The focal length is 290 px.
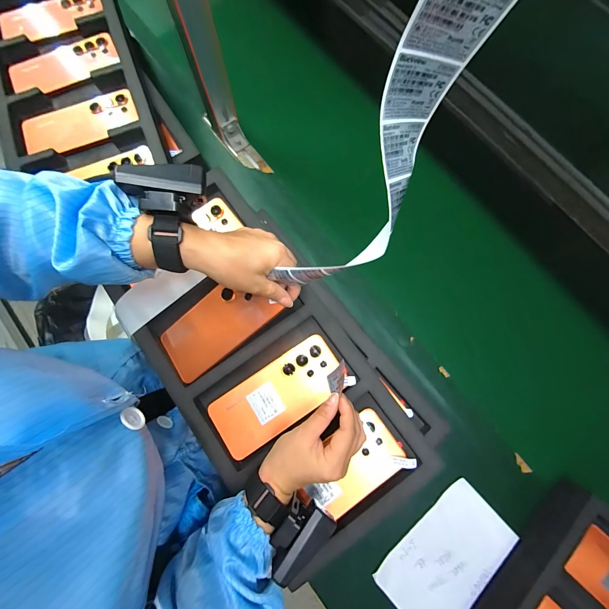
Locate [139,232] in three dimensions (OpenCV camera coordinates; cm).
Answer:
(-13.9, -6.1, 24.4)

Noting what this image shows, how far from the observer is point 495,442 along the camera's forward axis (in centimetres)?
48.1

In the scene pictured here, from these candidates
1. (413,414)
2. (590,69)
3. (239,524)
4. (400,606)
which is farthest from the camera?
(590,69)

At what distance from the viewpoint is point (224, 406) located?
1.189ft

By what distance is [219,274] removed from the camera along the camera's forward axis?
0.893ft

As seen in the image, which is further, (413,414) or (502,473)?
(502,473)

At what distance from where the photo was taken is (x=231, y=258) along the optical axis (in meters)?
0.268

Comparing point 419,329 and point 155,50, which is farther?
point 155,50

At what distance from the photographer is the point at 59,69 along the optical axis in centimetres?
47.2

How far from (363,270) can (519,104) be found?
0.892 metres

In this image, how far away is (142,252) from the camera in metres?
0.255

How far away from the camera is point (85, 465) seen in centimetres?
19.2

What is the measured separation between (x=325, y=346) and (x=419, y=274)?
0.267 m

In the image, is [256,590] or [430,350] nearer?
[256,590]

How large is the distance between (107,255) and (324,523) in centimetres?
31.0

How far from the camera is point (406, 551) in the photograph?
45.5cm

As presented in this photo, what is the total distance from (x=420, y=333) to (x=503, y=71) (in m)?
0.915

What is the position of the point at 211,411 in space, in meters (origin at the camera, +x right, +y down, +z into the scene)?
(-0.115, 0.133, 0.361)

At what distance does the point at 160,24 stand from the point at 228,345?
2.489 ft

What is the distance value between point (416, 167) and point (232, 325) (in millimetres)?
411

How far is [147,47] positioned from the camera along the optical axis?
2.138ft

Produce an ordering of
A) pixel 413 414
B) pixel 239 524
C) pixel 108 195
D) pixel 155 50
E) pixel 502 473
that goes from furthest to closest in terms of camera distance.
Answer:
pixel 155 50 → pixel 502 473 → pixel 413 414 → pixel 239 524 → pixel 108 195

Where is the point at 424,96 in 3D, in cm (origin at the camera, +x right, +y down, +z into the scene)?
(7.9, -13.6, 18.9)
